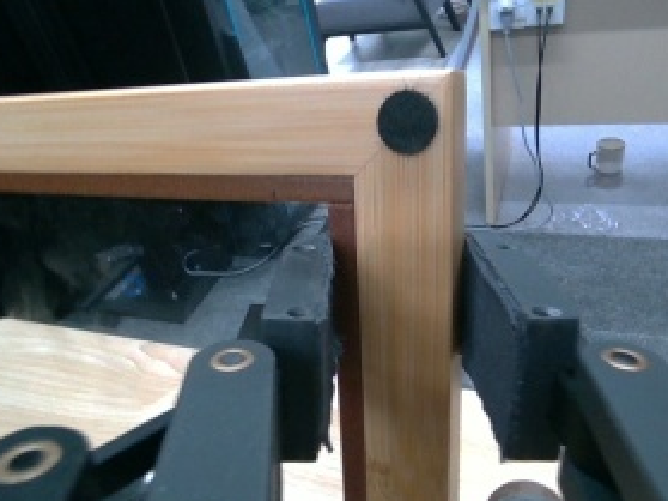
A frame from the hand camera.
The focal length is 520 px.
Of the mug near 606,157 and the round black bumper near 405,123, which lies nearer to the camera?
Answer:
Between the mug near 606,157 and the round black bumper near 405,123, the lens is nearest to the round black bumper.
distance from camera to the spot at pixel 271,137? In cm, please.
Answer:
Measured from the camera, the spot at pixel 271,137 is 9.2 cm away.
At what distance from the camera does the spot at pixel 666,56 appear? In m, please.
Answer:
The spot at pixel 666,56 is at a depth of 1.176 m.
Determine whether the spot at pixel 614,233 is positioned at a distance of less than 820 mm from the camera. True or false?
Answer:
False
